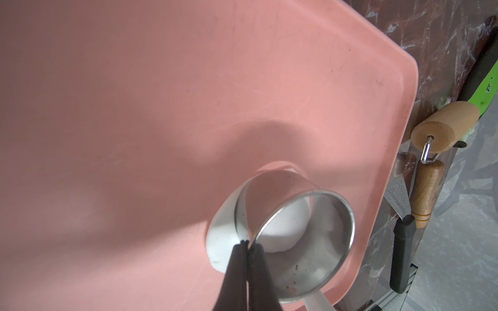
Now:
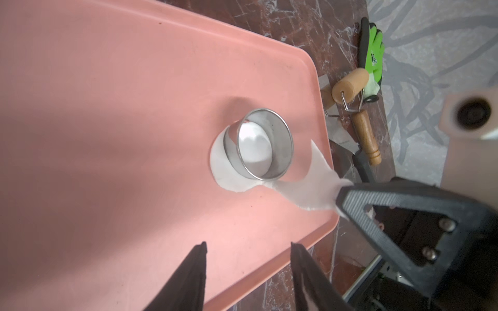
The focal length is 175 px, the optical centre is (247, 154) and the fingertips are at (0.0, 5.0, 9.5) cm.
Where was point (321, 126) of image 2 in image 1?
[380, 179]
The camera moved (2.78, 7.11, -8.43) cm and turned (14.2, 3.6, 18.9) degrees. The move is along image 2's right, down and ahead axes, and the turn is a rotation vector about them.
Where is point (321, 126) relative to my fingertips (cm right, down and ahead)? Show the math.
Same point in image 1: (380, 179)
Lens distortion: small
Corrected for the turn = (380, 179) rotated by (-14.2, -3.6, -18.9) degrees = (376, 179)
Parallax in x = 376 - 321 = 55 px
Pixels from centre = 376 - 247 = 129 px
Depth = (focal length * move right - pixels from centre * move ahead) / parallax = (175 * 2.78 - 129 * (-8.43)) / 55 = (486.5 - (-1087.47)) / 55 = 1573.97 / 55 = 28.6 cm
Right of the camera: about 12.1 cm
Down from the camera: about -4.4 cm
From the fingertips = (right, down, depth) - fingertips = (12.1, -4.4, 28.6) - (0.0, 5.0, 9.5) = (12.1, -9.4, 19.1) cm
Would the fingertips close on that exact spot? no
